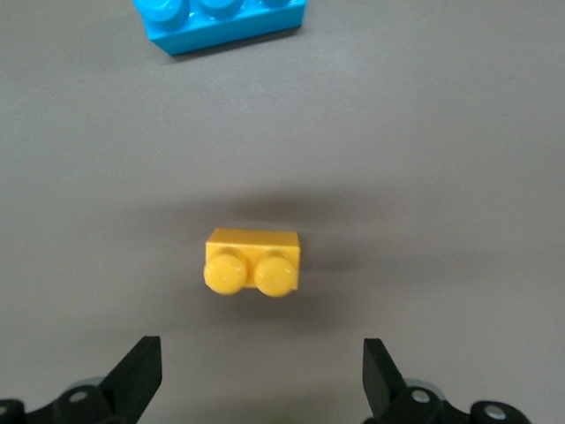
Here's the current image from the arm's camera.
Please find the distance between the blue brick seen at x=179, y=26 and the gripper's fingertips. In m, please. 0.178 metres
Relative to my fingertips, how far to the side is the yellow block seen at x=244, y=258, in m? left: 0.017 metres
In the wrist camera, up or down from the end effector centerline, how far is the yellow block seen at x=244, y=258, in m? up: 0.028 metres
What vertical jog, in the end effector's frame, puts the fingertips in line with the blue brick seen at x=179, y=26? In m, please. up: 0.166 metres
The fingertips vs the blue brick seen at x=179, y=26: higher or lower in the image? lower
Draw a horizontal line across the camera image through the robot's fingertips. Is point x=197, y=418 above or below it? below
